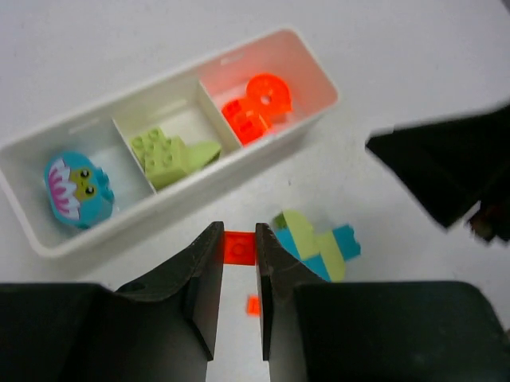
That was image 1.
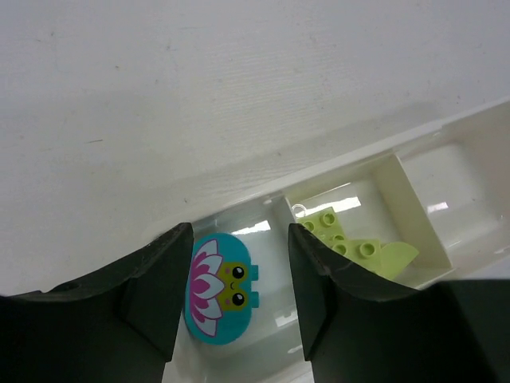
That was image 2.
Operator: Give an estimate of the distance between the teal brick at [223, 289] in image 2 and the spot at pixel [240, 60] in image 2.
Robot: Estimated: 18.8 centimetres.
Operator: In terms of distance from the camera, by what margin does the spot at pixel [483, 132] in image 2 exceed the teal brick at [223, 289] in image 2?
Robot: 7.1 centimetres, approximately.
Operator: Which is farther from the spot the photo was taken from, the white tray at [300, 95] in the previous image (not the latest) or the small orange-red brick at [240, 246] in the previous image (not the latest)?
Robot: The white tray sits farther back.
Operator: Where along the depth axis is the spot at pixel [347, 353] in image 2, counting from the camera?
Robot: Roughly 6.5 centimetres.
